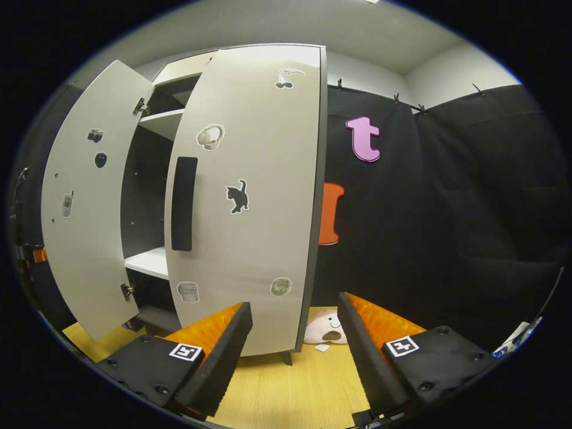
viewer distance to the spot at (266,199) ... 35 centimetres
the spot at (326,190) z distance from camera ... 88 centimetres
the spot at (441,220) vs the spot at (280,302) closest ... the spot at (280,302)
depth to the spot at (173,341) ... 7 centimetres
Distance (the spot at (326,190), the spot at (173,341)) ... 87 centimetres
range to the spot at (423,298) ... 73 centimetres
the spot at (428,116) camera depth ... 80 centimetres
